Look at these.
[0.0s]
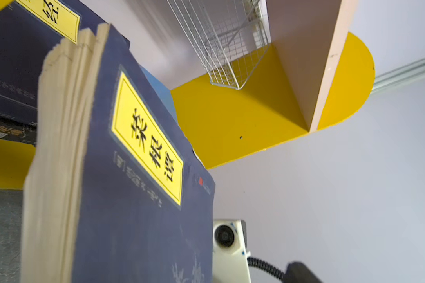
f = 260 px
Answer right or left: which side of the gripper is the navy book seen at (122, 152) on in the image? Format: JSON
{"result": "left"}

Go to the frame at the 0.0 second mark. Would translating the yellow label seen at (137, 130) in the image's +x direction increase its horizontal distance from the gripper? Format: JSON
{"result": false}

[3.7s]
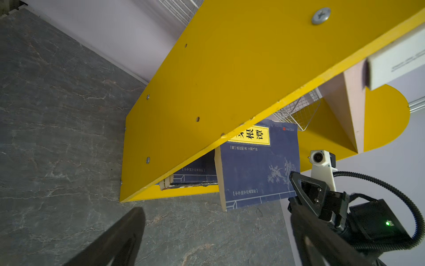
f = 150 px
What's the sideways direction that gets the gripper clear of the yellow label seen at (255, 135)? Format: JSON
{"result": "left"}

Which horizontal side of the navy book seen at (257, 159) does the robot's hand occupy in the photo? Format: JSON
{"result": "left"}

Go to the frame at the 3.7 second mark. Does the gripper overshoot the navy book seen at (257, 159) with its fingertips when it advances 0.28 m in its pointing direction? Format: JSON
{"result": true}

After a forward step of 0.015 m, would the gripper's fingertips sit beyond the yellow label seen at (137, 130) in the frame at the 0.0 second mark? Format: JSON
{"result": false}

